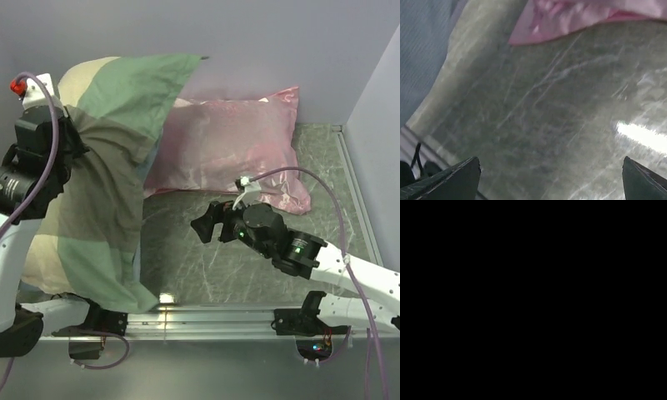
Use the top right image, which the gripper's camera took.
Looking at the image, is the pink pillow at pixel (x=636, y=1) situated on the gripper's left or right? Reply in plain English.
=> Relative to my fingers, the pink pillow at pixel (x=636, y=1) is on my right.
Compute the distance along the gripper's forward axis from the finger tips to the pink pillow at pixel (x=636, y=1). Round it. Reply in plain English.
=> Along where the gripper points, the separation between its tips and the pink pillow at pixel (x=636, y=1) is 0.27 m.
